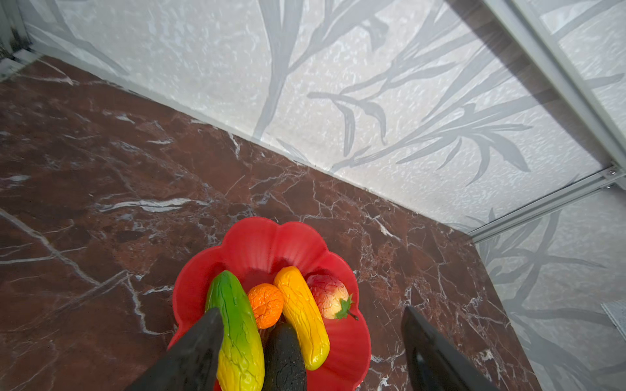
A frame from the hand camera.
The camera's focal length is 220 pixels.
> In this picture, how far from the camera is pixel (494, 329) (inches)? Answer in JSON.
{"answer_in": 21.8}
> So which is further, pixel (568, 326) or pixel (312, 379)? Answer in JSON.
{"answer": "pixel (568, 326)"}
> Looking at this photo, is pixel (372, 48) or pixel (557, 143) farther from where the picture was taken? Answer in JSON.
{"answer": "pixel (557, 143)"}
